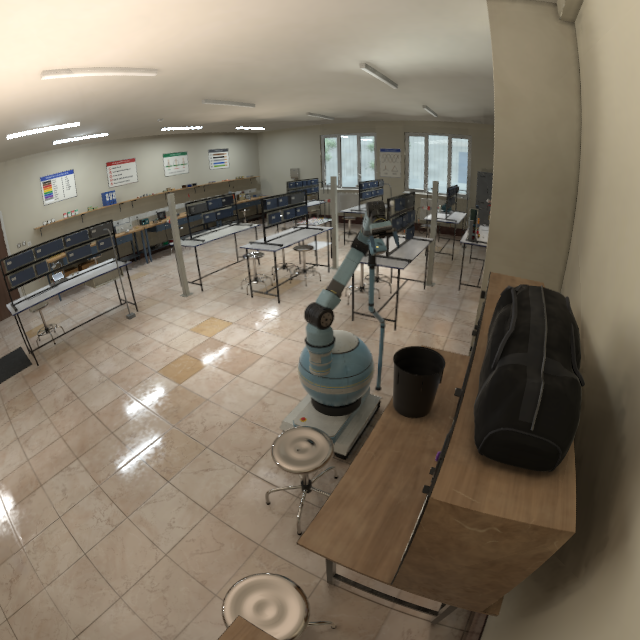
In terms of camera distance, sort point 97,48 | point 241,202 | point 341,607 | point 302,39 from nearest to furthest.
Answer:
point 341,607, point 97,48, point 302,39, point 241,202

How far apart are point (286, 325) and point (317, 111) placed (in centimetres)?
518.4

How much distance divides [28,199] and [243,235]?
5.649 m

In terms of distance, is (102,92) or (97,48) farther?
(102,92)

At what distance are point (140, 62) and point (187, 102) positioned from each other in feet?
7.550

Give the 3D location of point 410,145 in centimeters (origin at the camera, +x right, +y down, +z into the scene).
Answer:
(286.1, -551.6, 927.0)

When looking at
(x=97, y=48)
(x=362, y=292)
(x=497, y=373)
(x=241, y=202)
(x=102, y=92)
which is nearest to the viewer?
(x=497, y=373)

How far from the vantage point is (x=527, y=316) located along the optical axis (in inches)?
26.99

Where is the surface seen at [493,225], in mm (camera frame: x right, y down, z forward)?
(1085, -591, 1832)

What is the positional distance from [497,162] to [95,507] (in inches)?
135.76

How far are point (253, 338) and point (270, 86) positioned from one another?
3.487 meters

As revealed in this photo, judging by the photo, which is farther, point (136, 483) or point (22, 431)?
point (22, 431)

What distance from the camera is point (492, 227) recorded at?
1.841 meters

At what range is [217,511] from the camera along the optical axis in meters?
1.786

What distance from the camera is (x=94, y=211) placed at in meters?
5.984

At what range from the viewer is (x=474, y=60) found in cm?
237.8

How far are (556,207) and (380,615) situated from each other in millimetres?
2455

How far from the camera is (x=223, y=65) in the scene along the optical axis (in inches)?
105.16

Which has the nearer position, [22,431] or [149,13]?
[149,13]

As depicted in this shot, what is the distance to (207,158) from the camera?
8415 millimetres

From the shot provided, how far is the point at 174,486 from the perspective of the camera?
193.5cm

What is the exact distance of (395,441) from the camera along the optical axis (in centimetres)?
136.0

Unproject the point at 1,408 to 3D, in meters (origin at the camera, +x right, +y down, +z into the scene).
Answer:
(-3.574, 0.993, 2.418)
